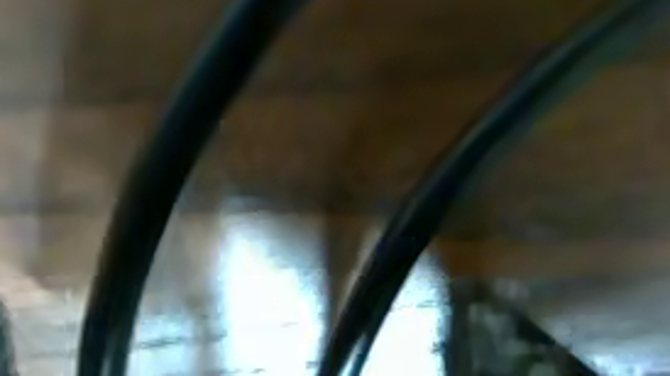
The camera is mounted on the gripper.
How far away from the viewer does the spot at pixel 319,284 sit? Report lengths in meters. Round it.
around 0.10 m
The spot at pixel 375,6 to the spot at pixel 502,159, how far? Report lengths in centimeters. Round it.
around 2 cm
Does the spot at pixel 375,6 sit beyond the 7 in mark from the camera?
no
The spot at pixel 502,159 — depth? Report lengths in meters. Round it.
around 0.09 m
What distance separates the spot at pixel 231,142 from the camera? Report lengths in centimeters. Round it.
around 10 cm
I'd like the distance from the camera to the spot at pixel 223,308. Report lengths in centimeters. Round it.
around 11 cm
